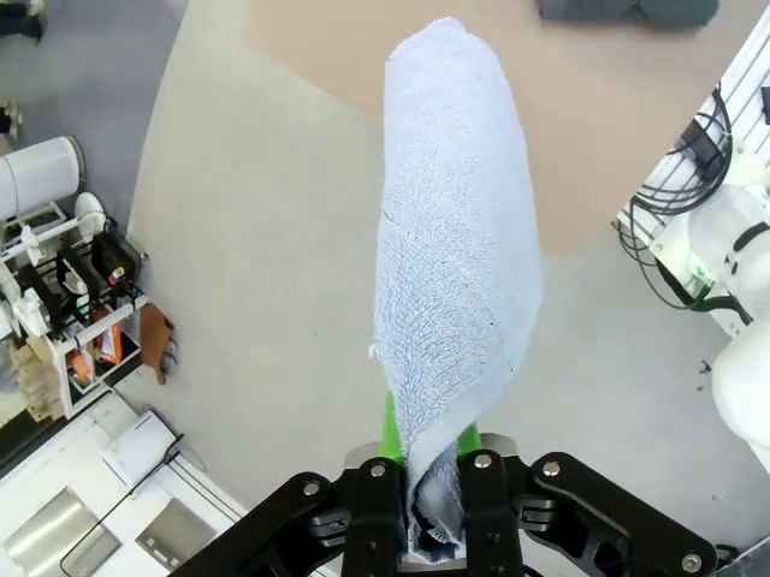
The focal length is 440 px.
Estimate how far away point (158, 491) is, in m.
2.86
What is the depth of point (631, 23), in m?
0.37
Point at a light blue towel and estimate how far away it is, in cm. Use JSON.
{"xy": [451, 266], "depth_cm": 13.7}
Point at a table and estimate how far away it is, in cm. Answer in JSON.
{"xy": [626, 108], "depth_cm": 42.2}
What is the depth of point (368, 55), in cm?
51.3
